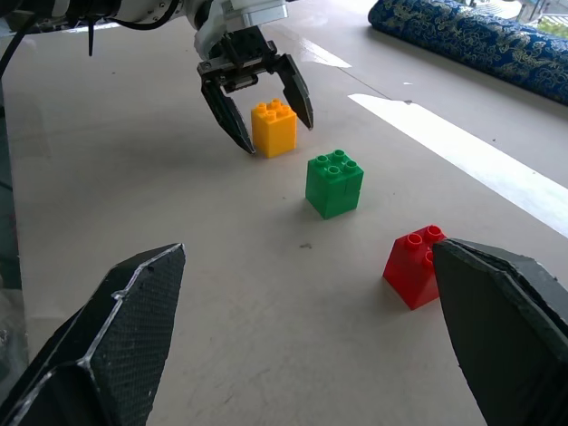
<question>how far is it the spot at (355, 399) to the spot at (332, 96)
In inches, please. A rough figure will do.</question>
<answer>I get 13 inches.</answer>
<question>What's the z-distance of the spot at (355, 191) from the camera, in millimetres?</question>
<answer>The spot at (355, 191) sits about 264 millimetres away.</answer>
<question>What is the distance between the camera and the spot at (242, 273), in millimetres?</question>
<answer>234 millimetres.</answer>
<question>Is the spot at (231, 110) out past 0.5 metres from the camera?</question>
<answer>no</answer>
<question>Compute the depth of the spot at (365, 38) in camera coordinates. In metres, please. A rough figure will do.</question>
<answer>Roughly 0.55 metres.</answer>
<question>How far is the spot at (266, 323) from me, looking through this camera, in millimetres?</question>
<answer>Around 209 millimetres.</answer>
